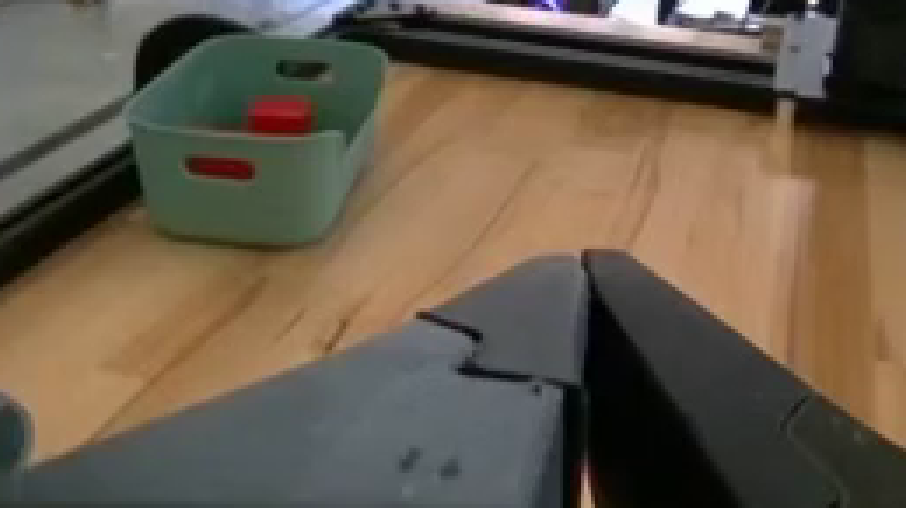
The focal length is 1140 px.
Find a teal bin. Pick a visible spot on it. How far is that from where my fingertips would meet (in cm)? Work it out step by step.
Where the fingertips would meet: pixel (575, 305), depth ≈ 11.0 cm
Teal bin: pixel (243, 187), depth ≈ 51.4 cm
Ahead = object depth − fingertip depth = 51.4 − 11.0 = 40.4 cm
Right of the fingertips ≈ -11.3 cm
Down from the fingertips ≈ 1.8 cm
Straight-line distance = √(ahead² + right² + down²) = √(40.4² + (-11.3)² + 1.8²) = 42.0 cm
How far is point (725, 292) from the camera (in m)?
0.51
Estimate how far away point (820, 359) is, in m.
0.46
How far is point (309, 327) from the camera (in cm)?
46.5
